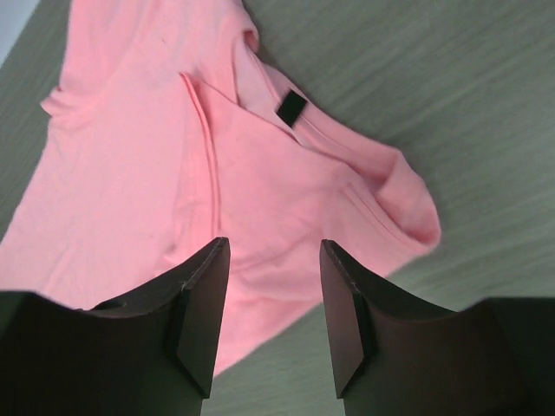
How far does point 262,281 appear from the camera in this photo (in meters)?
0.27

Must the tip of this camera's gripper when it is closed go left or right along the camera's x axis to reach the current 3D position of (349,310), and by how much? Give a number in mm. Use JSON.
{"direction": "right", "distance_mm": 21}

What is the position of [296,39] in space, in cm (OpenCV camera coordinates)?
(1.2, -11.7, 23.6)

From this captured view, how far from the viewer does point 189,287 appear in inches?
3.56

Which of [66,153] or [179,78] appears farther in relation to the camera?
[66,153]

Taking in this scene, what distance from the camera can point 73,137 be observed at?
369 mm

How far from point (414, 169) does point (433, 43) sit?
7.4 centimetres

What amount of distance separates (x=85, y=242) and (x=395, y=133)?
1.147 ft

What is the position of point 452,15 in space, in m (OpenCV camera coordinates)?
(0.098, -0.109, 0.190)

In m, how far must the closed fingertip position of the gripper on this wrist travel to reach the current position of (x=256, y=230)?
0.12

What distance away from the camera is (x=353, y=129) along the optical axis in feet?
0.74

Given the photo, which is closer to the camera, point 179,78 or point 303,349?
point 303,349

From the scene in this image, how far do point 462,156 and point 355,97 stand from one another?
75 millimetres

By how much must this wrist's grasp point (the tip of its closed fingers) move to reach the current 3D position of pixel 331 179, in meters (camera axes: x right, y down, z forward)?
(0.039, -0.037, 0.086)

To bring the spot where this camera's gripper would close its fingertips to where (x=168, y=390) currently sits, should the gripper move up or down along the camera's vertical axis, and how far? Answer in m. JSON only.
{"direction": "down", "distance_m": 0.023}

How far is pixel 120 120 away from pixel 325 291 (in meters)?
0.29

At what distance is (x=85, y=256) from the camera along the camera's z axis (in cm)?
38.6

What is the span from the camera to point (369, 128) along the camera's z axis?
22.0cm

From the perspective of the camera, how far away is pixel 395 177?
21.4 centimetres

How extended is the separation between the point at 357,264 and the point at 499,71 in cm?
15.0

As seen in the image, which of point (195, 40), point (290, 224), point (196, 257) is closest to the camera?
point (196, 257)

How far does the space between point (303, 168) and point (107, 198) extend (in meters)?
0.23

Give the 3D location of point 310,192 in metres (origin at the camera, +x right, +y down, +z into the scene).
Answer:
(0.023, -0.011, 0.244)

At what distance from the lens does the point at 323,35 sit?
0.23m

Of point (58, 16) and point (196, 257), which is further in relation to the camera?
point (58, 16)

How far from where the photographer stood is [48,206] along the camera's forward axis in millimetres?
410

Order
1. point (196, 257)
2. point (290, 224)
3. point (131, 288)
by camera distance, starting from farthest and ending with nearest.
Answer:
point (131, 288)
point (290, 224)
point (196, 257)
